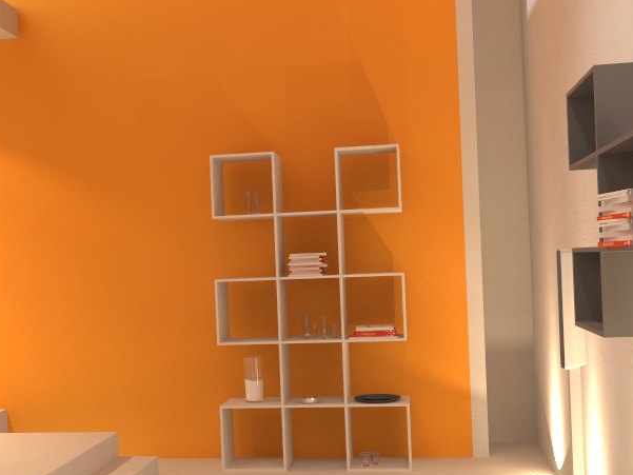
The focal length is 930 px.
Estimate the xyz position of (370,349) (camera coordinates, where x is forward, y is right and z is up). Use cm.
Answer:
(615, 35, -73)

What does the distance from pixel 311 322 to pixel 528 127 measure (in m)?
1.91

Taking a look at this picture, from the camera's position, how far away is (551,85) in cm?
525

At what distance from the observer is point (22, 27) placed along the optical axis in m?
6.43

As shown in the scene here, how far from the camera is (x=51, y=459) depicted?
4879mm

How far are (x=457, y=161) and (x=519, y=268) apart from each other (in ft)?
3.15

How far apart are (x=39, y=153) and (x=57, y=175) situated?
0.20 metres

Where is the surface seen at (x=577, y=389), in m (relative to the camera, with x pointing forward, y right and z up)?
(3.57, 0.98, -0.57)

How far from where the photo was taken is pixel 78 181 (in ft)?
20.9

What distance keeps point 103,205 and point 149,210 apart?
12.8 inches

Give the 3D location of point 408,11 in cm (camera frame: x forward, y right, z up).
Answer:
(618, 59, 147)

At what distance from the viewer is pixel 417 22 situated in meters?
6.17

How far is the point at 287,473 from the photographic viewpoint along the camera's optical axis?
18.8ft

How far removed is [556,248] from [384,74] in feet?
5.57

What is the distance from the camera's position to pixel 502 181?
6.59m

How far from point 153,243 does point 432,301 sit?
191 cm

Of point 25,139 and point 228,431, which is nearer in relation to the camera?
point 228,431

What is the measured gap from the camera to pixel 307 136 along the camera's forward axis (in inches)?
245

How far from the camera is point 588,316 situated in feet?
10.6
